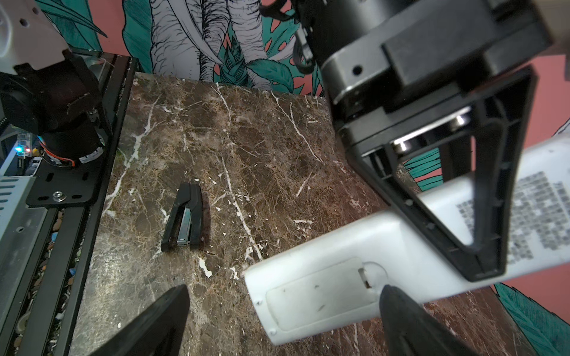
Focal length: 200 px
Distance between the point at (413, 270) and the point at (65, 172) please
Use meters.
0.448 m

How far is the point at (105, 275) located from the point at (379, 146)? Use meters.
0.343 m

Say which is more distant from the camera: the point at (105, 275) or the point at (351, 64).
the point at (105, 275)

